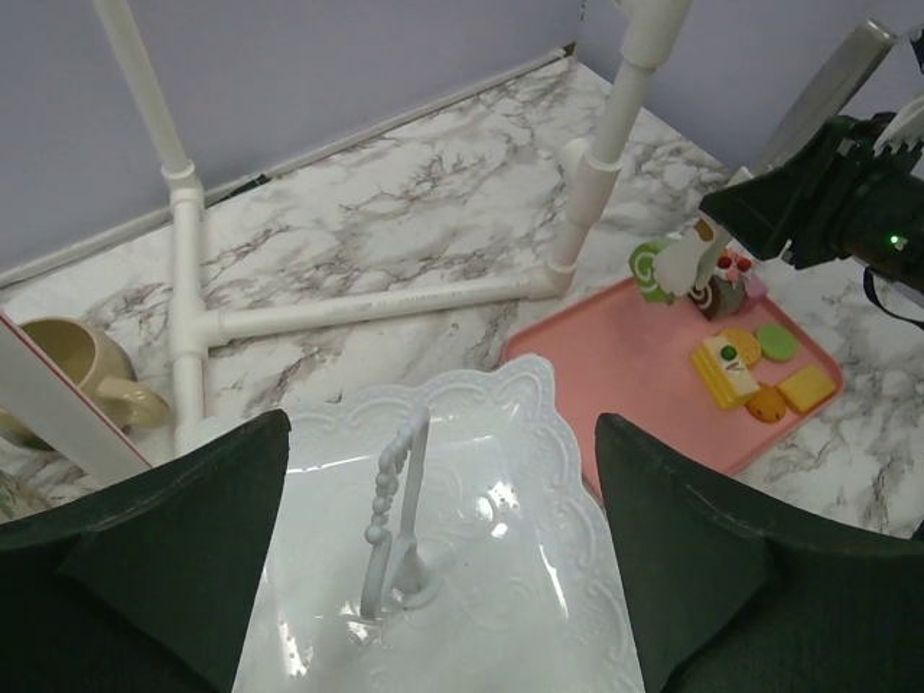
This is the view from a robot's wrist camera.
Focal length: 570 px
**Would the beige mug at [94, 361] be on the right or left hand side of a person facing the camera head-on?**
Right.

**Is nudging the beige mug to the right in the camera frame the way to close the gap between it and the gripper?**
Yes.

